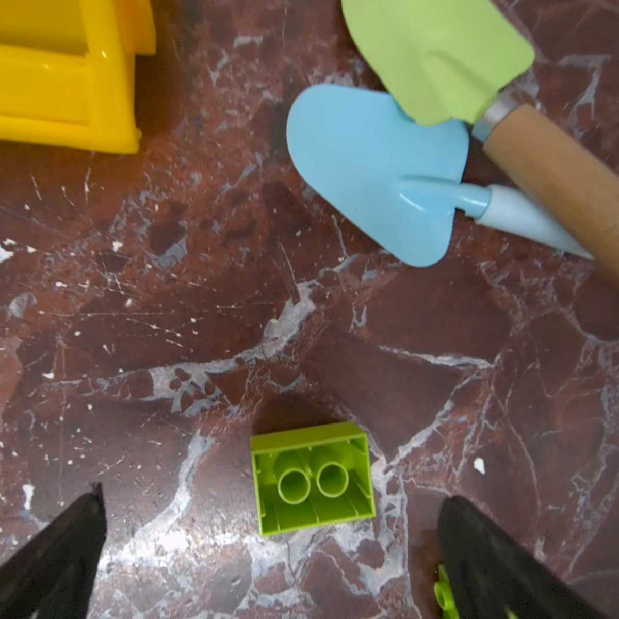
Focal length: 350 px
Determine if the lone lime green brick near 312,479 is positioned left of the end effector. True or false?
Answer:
false
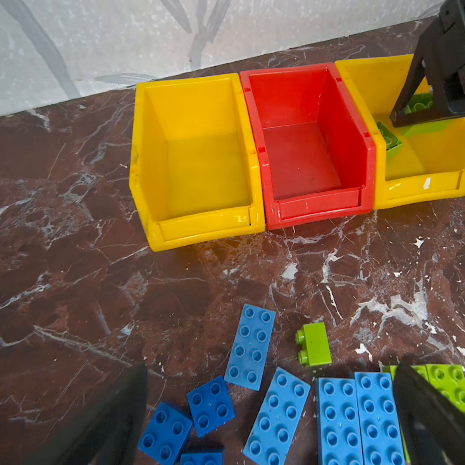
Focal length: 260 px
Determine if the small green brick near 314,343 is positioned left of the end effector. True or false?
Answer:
false
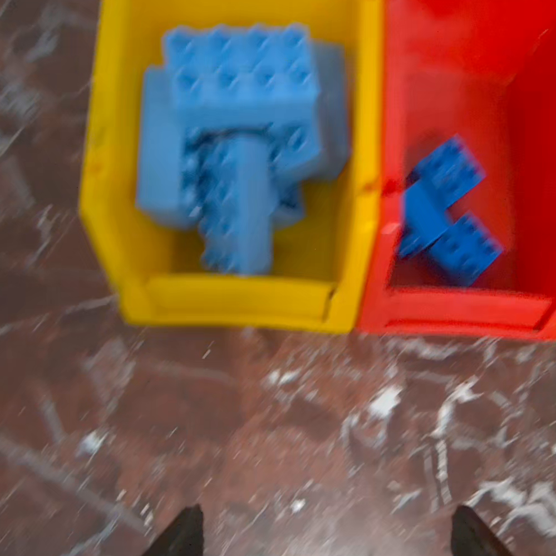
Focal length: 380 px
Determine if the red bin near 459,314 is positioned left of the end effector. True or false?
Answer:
false
